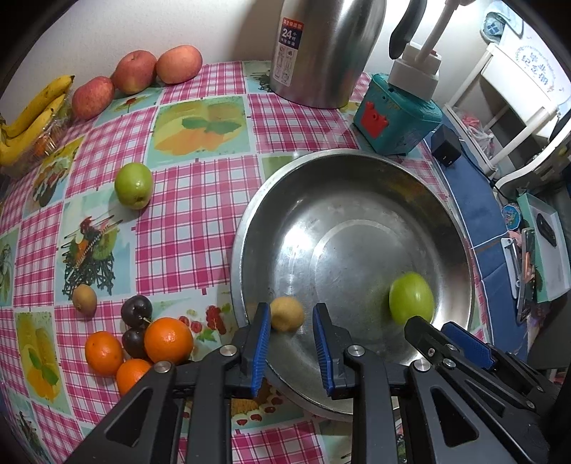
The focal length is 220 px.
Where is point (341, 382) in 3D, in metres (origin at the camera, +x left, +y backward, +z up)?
(-0.018, -0.065, -0.046)

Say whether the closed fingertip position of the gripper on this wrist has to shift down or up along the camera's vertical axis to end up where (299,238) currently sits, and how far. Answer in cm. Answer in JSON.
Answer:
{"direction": "up", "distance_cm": 4.6}

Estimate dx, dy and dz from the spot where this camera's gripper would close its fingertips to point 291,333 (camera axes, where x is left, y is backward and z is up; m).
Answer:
(-0.002, -0.026, -0.027)

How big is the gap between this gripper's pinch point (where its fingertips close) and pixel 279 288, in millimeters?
38

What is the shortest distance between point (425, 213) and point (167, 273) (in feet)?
0.841

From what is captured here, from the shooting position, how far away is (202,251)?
0.168 metres

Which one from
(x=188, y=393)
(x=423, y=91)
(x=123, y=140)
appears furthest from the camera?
(x=123, y=140)

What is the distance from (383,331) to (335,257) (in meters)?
0.080

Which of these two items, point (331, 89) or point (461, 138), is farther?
point (461, 138)

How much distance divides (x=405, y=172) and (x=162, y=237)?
0.239 metres

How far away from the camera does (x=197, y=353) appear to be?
144 millimetres

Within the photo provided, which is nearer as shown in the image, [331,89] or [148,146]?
[148,146]

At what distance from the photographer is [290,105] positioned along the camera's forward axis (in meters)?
0.241

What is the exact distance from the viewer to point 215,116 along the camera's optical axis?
0.212 m

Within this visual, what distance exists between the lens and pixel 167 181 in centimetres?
18.1

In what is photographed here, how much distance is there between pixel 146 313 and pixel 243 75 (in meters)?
0.345

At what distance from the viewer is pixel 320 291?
0.175m

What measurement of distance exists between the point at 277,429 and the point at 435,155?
1.319 feet

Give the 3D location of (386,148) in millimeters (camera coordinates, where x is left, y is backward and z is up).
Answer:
(-118, -225, 124)

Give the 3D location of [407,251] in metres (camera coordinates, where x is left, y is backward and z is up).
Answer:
(-0.120, -0.201, 0.000)

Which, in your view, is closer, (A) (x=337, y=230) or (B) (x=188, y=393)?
(B) (x=188, y=393)

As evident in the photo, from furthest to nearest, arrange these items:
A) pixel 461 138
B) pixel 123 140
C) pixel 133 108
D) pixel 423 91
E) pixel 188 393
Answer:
pixel 461 138 → pixel 133 108 → pixel 123 140 → pixel 423 91 → pixel 188 393

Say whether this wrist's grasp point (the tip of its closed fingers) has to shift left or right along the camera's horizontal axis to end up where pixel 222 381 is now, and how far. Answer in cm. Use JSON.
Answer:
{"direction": "left", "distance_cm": 2.2}

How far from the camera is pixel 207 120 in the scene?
0.684ft

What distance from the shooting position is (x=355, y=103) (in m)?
0.273

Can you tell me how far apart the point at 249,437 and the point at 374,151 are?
12.92 inches

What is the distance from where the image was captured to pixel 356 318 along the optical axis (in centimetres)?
17.3
